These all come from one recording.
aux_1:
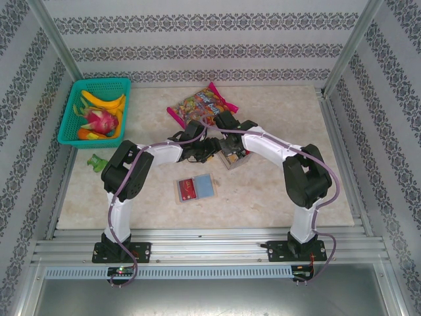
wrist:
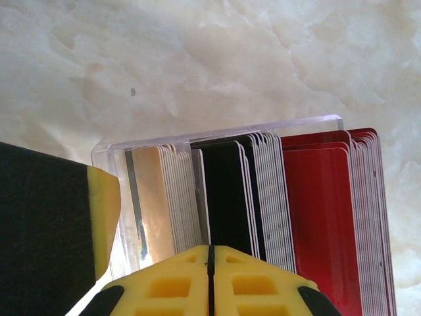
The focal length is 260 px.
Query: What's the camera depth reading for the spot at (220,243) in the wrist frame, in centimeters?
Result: 10.6 cm
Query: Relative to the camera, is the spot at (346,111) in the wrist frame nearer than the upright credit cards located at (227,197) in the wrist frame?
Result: No
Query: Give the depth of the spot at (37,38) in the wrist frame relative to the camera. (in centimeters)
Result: 14.3 cm
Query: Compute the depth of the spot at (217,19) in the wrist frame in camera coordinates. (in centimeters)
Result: 16.2 cm
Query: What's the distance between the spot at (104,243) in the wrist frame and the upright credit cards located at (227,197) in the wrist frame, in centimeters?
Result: 4.6 cm
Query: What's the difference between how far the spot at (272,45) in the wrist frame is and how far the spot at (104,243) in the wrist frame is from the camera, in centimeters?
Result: 9.2 cm
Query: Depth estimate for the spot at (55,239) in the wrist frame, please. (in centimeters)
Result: 6.5 cm
